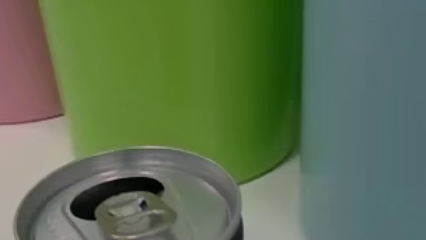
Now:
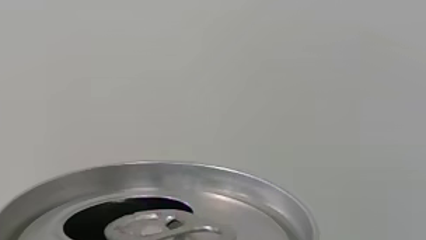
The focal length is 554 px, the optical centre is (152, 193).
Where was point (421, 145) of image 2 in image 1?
out of view
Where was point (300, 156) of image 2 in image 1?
out of view
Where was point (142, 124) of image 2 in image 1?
out of view
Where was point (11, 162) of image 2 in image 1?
out of view
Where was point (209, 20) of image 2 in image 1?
out of view
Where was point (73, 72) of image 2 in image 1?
out of view
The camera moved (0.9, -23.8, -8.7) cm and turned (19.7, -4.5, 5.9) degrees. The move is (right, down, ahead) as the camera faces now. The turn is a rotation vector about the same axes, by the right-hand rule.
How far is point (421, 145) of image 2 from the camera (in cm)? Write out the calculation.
Same point in image 1: out of view, so can't triangulate
Depth by eye ≈ 31.5 cm
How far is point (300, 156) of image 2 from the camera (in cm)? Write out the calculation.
Same point in image 1: out of view, so can't triangulate
Depth by eye ≈ 37.0 cm
